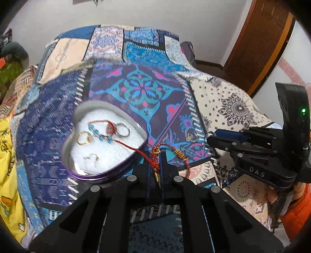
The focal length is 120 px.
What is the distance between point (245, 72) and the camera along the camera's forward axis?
1317mm

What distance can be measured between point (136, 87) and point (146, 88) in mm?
17

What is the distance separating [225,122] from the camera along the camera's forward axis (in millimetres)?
220

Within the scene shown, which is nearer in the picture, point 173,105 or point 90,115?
point 90,115

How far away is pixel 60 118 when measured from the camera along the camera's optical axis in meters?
0.143

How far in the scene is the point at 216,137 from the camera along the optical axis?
160mm

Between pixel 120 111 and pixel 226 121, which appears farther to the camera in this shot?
pixel 226 121

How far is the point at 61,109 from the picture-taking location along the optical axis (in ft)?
0.493

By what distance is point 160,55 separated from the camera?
0.517m

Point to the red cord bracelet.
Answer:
(177, 153)

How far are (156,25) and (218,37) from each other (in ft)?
3.311

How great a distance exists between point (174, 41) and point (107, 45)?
1.267 feet

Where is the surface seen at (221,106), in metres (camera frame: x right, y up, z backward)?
(0.151, 0.044, -0.246)

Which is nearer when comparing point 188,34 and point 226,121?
point 226,121

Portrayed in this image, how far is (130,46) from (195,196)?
0.577 m

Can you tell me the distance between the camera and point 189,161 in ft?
0.537

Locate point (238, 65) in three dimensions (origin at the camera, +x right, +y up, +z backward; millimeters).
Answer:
(1330, 967, -1409)

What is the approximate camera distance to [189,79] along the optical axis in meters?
0.253
